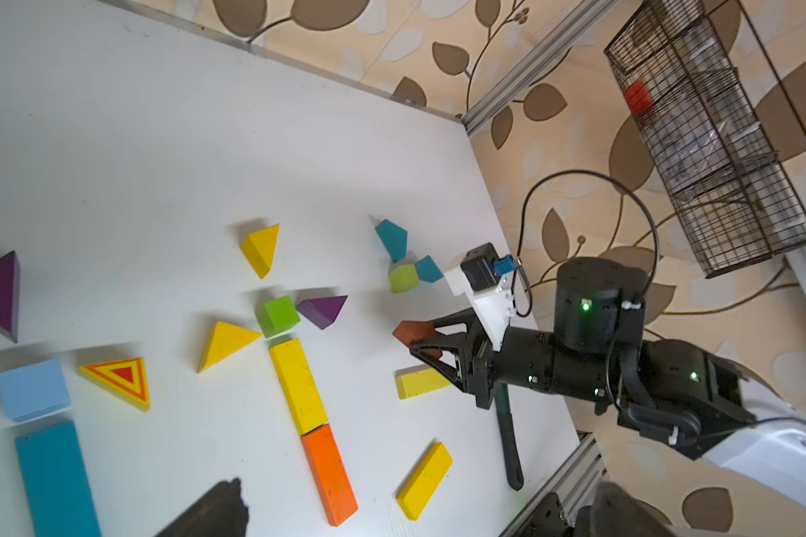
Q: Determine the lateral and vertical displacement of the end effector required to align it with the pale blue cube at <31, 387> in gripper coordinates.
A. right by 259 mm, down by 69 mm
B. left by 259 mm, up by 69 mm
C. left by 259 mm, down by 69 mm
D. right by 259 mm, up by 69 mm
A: C
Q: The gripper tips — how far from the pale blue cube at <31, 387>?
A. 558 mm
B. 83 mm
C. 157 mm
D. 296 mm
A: D
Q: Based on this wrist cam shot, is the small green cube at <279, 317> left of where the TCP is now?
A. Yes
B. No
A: A
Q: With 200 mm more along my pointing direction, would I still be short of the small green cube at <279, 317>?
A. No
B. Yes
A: B
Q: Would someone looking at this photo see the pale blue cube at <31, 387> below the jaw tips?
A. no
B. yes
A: A
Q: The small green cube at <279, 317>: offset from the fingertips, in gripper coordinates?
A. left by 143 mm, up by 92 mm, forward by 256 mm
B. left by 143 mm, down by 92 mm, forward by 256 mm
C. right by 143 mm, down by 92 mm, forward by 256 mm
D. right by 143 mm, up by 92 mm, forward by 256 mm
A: B
